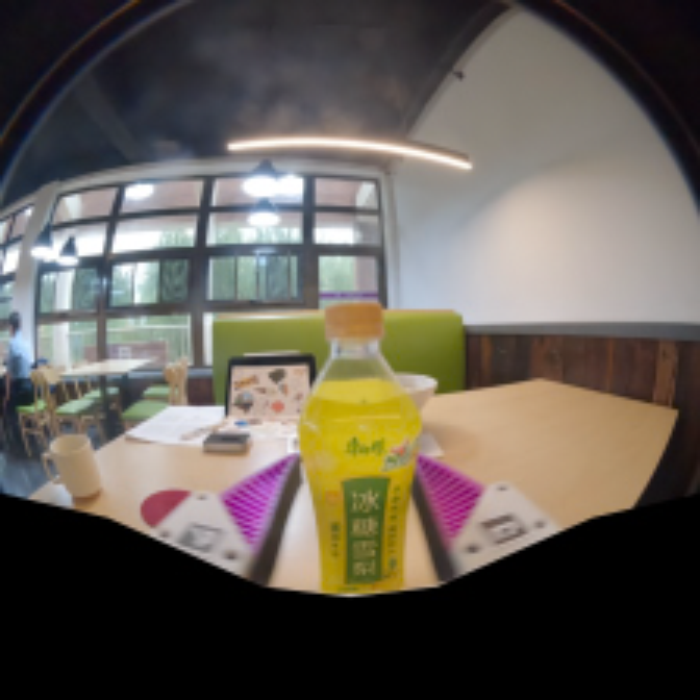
- Which is the more faraway one, the light wooden table @ (564,432) or the surface at (392,189)?
- The surface at (392,189)
- depth of the long ceiling lamp @ (345,145)
In centimetres, please. Roughly is fine.
- 101 cm
- farther from camera: the open laptop @ (267,392) or the bottle @ (360,454)?
- The open laptop
- Tell which is farther away: the orange-yellow cap @ (357,317) or the surface at (195,339).
- The surface at (195,339)
- Distance of the surface at (498,392) from the lens in centimetres? Roughly is fine.
- 78 cm
- How far does the open laptop @ (267,392) sit from the long ceiling lamp @ (345,145) in centimetres? Roughly is fine.
- 113 cm
- Please tell me the depth of the surface at (451,232) as seen from the camera. In centimetres, please. Roughly is fine.
- 193 cm
